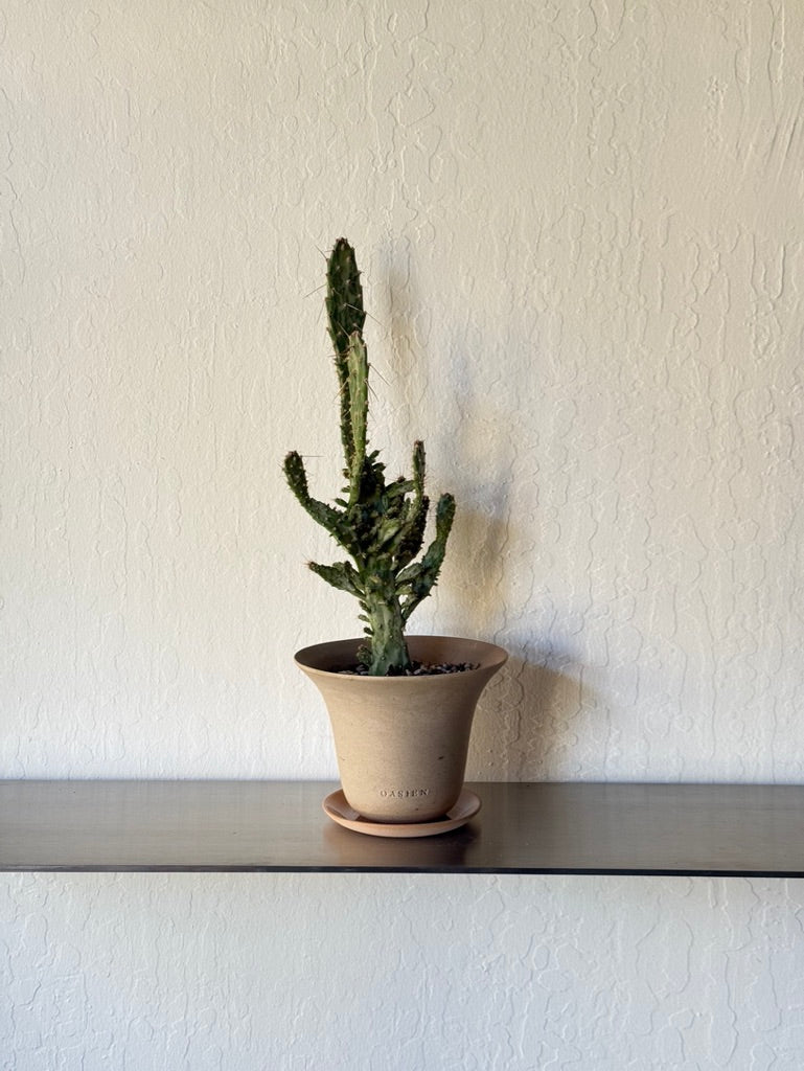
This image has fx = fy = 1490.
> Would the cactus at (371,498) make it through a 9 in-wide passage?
yes
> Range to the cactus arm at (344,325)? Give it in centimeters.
Around 112.7 cm.
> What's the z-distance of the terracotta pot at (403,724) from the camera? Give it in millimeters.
Its depth is about 1089 mm.
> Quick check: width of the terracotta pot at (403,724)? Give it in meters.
Close to 0.138 m.
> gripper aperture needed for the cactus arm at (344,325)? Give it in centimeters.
Probably around 2.6 cm.
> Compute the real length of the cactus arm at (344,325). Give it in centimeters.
That's around 17.4 cm.
